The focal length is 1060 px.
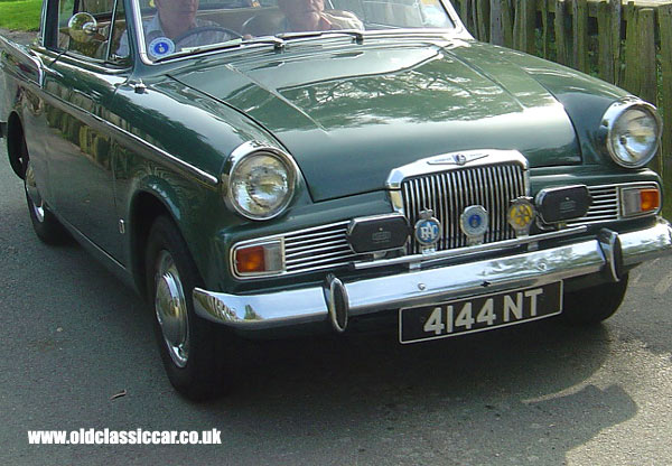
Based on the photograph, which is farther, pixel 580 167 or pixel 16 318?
pixel 16 318

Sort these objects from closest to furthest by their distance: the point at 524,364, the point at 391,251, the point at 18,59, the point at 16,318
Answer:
the point at 391,251 < the point at 524,364 < the point at 16,318 < the point at 18,59

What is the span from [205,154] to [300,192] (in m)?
0.37

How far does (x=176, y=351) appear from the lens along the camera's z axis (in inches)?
164

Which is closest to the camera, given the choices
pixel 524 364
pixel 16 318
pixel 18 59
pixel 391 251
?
pixel 391 251

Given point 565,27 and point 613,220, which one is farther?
point 565,27

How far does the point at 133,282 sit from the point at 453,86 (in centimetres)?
159

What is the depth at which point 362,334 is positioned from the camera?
3.66 metres

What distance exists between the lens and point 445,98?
13.3 ft

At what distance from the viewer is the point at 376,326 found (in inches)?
143

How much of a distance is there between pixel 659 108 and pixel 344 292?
380cm

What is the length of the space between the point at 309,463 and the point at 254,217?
33.3 inches

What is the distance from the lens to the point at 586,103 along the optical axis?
13.4 feet

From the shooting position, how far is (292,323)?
349 centimetres

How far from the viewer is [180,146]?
3830 millimetres

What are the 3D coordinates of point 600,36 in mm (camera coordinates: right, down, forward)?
(1664, -1235, 6637)

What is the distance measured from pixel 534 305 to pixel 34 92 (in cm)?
330

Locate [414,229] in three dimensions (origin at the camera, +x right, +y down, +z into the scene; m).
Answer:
(0.27, -0.01, 3.62)

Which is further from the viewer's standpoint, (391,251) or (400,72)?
(400,72)

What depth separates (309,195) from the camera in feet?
11.8

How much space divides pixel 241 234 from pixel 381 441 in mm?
873

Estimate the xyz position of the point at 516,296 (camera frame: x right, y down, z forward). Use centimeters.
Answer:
(64, 22, 373)

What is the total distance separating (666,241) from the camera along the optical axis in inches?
158
